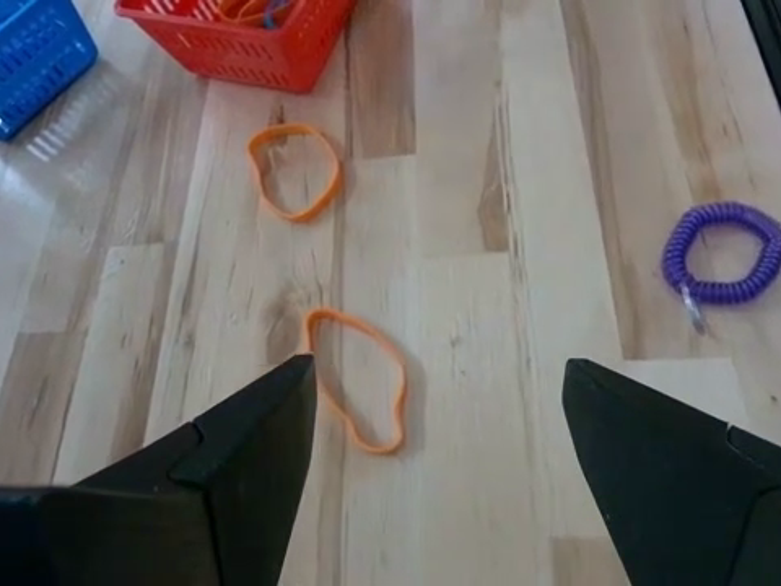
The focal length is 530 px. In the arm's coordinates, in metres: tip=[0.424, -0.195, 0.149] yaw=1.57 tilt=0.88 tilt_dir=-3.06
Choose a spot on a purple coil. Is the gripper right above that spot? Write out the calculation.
Purple coil: at (729, 212)
Where the gripper would land: (445, 495)
Offset right in the picture ≈ 0.133 m
Offset up in the picture ≈ 0.113 m
Picture right, in the arm's axes = (cos(yaw), sin(yaw)) = (cos(1.57), sin(1.57)) = (0.001, 1.000)
Picture up, in the arm's axes = (-sin(yaw), cos(yaw)) = (-1.000, 0.001)
Move = offset right * picture right + offset up * picture up = 0.133 * (0.001, 1.000) + 0.113 * (-1.000, 0.001) = (-0.113, 0.133) m
New position = tip + move = (0.424, -0.195) + (-0.113, 0.133) = (0.311, -0.062) m
Distance to move = sqrt((-0.113)^2 + 0.133^2) = 0.175 m
Lined up (within 0.02 m)? 0.175 >= 0.02, so no
